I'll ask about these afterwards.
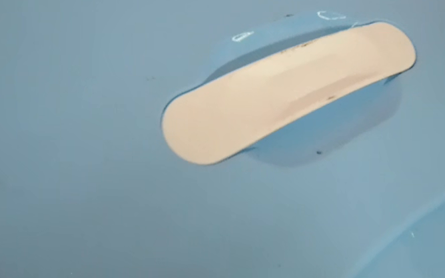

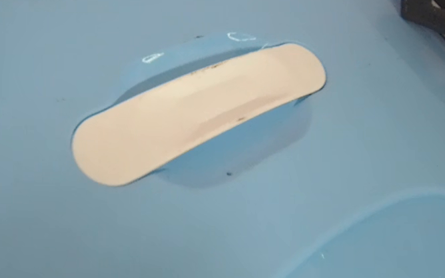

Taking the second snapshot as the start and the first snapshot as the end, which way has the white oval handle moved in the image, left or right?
right
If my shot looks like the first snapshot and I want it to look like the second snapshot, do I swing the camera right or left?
right
